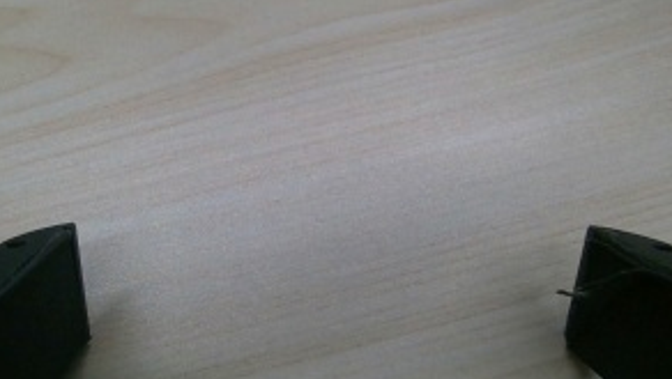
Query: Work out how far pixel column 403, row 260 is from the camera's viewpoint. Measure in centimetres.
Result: 10.9 cm or so.
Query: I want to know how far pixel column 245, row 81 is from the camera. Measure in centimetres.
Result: Estimated at 12.9 cm.
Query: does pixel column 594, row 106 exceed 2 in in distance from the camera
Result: Yep
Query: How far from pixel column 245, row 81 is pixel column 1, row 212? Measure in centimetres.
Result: ~6.6 cm
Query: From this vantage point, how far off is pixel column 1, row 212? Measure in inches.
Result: About 4.2 in from the camera.
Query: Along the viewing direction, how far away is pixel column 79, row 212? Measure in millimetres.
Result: It's roughly 107 mm from the lens.
